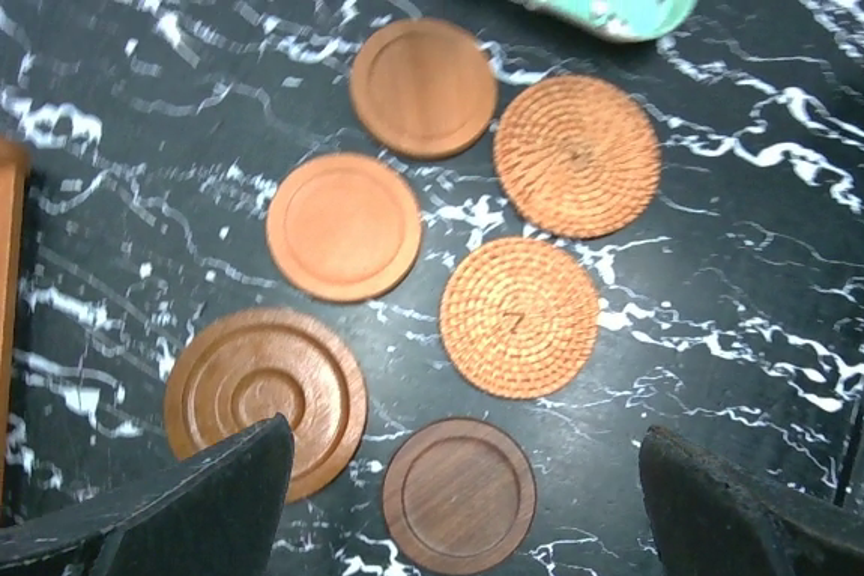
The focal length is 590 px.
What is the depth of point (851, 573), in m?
0.066
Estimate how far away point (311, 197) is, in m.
0.345
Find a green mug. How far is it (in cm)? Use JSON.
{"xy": [622, 21], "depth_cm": 38.5}
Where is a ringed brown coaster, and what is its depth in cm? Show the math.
Location: (519, 304)
Opposite edges: (519, 238), (519, 397)
Apparent size = 397 - 238 = 159 px
Real size ≈ 9.7 cm
Depth = focal length × real size / apparent size = 590 × 9.7 / 159 = 36.0 cm
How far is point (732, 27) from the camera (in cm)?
40.0
